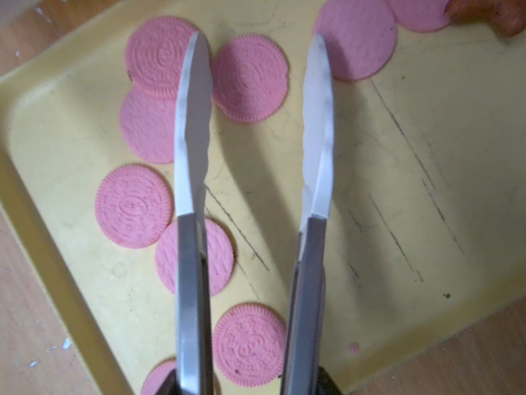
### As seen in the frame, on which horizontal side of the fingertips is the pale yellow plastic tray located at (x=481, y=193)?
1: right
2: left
1

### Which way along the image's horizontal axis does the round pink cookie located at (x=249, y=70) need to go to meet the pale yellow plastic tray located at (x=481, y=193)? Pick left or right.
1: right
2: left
1

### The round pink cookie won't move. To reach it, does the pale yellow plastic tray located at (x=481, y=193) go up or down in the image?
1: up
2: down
1

